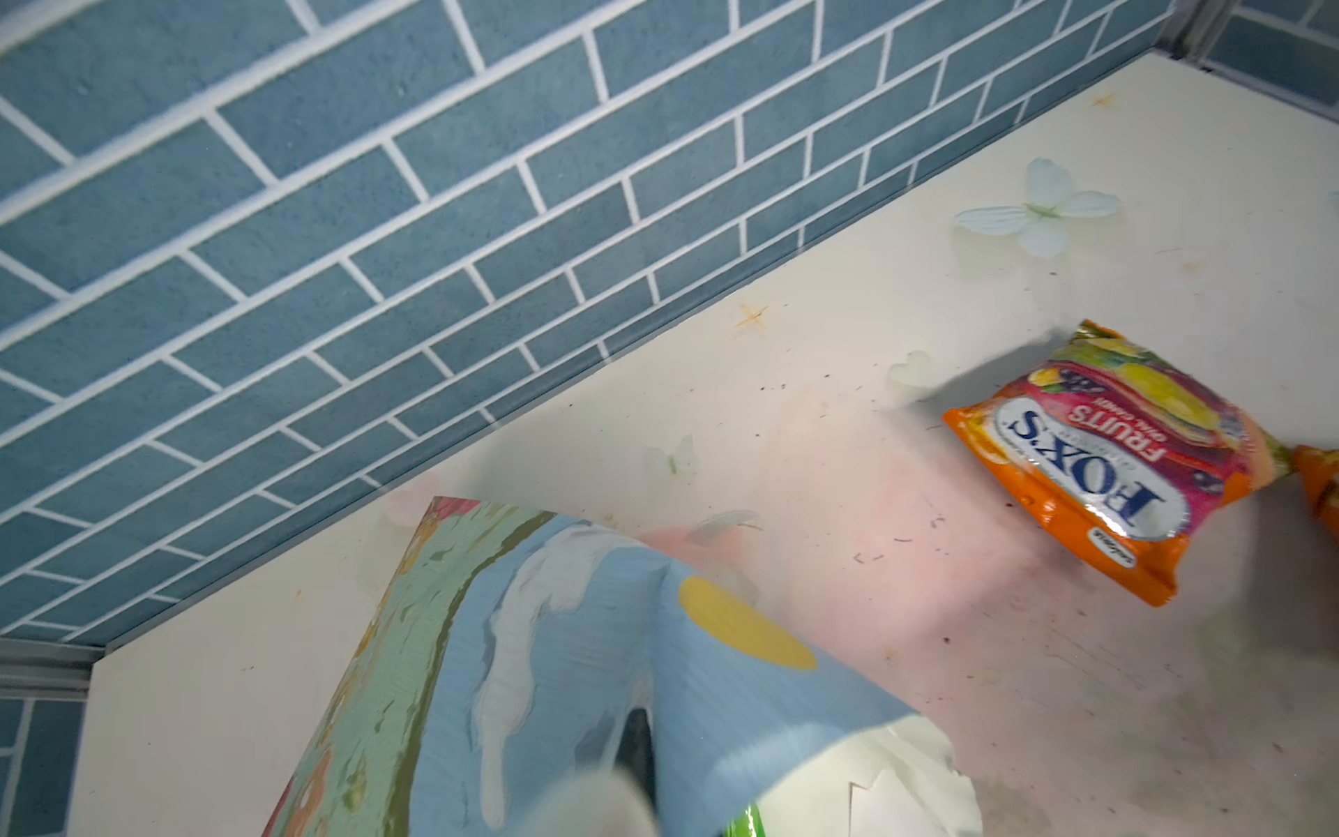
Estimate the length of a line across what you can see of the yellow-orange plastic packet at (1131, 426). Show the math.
Actual size ≈ 12.6 cm
Endpoints: (1041, 524), (1182, 372)
Apparent size = √((1182 - 1041)² + (524 - 372)²) = 207 px
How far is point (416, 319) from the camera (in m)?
0.35
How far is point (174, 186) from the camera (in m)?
0.24
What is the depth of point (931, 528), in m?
0.31
